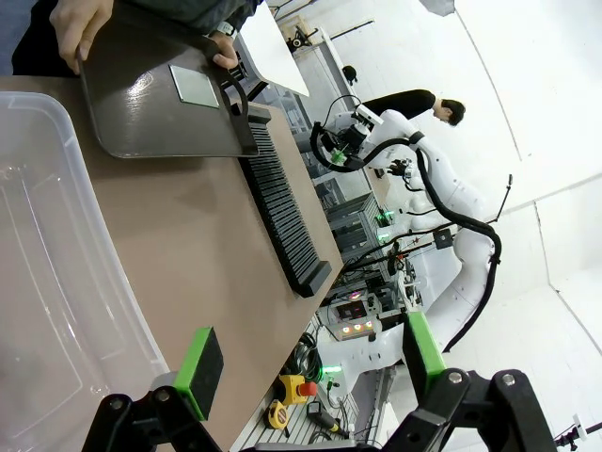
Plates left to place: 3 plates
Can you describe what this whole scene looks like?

The view is turned on its side and shows a brown table with a clear plastic bin, a black slotted rack, and a dark tray held by someone's hands. Behind the table are white robot arms with black cables, some equipment, and another person in dark clothes near white walls. Black gripper fingers with green edges show at the edge of the picture.

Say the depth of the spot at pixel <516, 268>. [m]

3.37 m

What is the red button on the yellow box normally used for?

Stopping a machine in an emergency

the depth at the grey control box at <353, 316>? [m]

3.06 m

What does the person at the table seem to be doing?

Handling a dark tray with a thin plate on it

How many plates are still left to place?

There are 3 plates left to place.

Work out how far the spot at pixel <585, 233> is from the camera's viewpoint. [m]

3.00 m

